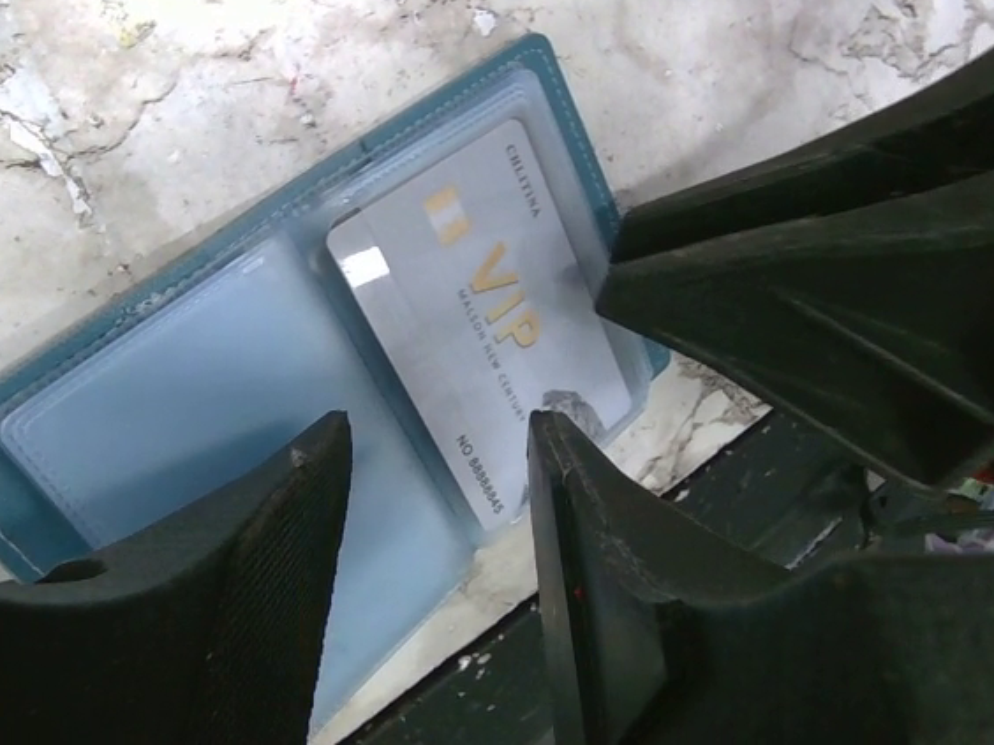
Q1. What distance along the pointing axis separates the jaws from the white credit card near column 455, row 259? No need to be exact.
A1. 4 centimetres

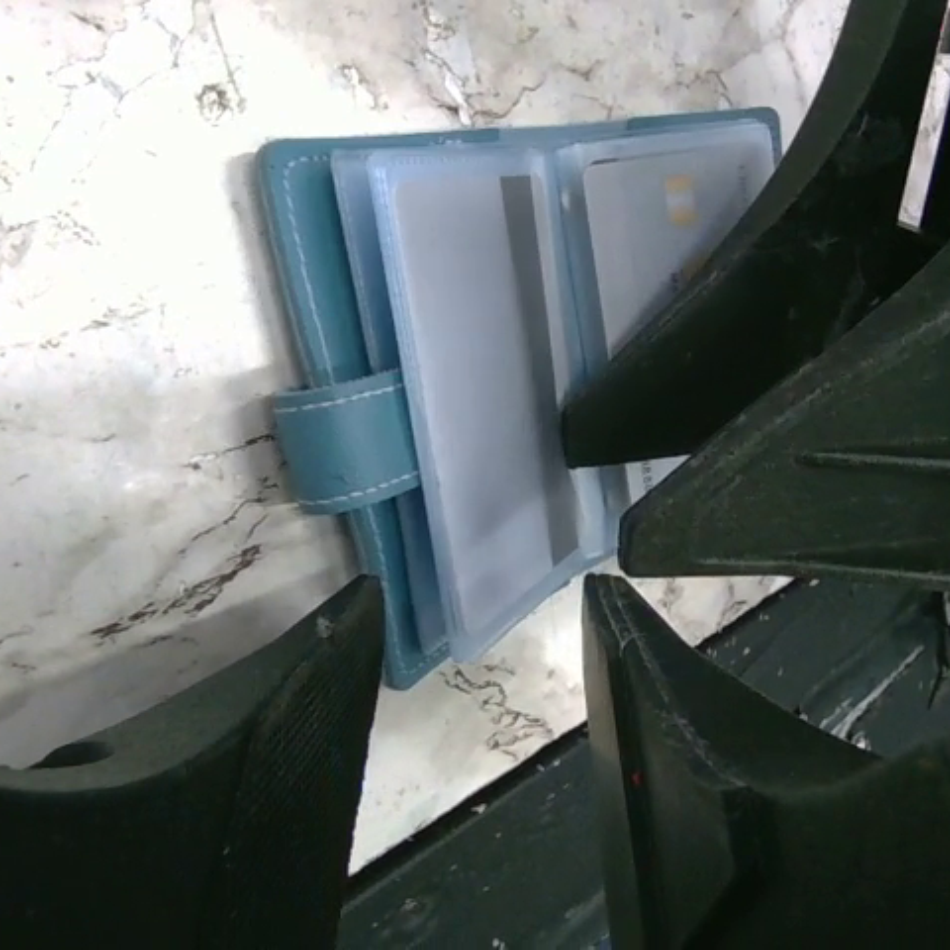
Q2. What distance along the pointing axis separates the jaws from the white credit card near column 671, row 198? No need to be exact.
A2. 10 centimetres

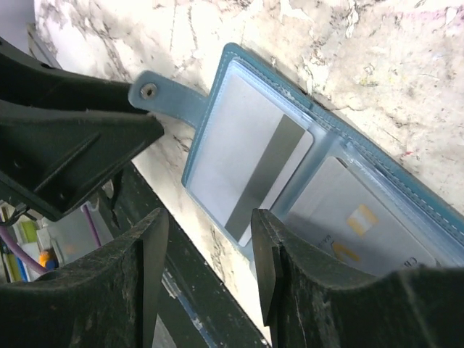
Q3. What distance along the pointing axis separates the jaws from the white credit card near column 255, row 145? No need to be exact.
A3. 3 centimetres

